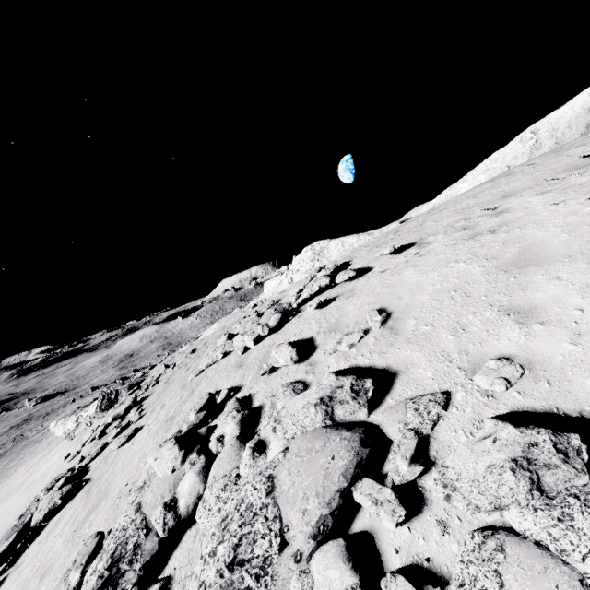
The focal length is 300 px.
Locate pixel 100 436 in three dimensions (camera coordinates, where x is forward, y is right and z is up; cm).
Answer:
(1530, -1006, -734)

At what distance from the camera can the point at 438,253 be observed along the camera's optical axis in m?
7.50

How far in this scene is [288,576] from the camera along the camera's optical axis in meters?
3.32

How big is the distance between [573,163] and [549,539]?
8746mm

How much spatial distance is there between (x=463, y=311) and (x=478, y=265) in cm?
130

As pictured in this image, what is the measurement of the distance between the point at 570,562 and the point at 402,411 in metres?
2.07

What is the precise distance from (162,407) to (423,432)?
36.7 feet

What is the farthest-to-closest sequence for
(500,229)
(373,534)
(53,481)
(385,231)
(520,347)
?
(385,231)
(53,481)
(500,229)
(520,347)
(373,534)

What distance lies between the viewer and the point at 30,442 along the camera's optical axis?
4366 centimetres

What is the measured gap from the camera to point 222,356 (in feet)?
39.9

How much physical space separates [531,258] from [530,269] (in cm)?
31

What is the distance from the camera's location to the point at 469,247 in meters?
6.71

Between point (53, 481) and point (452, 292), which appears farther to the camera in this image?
point (53, 481)

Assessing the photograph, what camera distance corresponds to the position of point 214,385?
32.9 ft

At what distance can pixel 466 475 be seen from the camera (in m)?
2.92

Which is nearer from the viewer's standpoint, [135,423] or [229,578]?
[229,578]

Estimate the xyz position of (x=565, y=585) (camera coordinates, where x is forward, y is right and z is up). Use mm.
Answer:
(2170, 1990, -2139)

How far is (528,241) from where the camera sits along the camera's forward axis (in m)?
5.41

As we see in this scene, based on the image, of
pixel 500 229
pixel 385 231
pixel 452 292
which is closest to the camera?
pixel 452 292

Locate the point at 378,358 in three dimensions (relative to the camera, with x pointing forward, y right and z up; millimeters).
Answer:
(5559, 1572, -1190)

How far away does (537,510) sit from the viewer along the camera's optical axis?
8.30 feet

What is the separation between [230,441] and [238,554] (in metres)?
2.44

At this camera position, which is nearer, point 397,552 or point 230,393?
point 397,552
